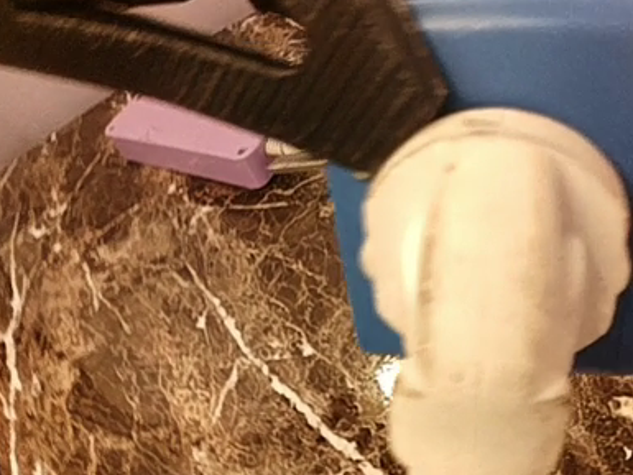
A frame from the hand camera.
Q: The surface at (283, 79) — depth, in centimeters? Just the number.
A: 6.8
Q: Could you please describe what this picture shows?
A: A close-up view shows a rounded off-white object in front of a blue surface, with a dark ridged piece above it and a small purple item resting on a brown marbled surface with pale veins.
Q: Which is closest to the camera between the surface at (69, 311) and the point at (499, 298)?
A: point at (499, 298)
Q: Depth reading at the surface at (507, 296), in centimeters? Just the number.
A: 5.2
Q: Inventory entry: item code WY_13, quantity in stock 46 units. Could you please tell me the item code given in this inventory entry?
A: The item code is WY_13.
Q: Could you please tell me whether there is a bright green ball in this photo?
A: No, there isn't.
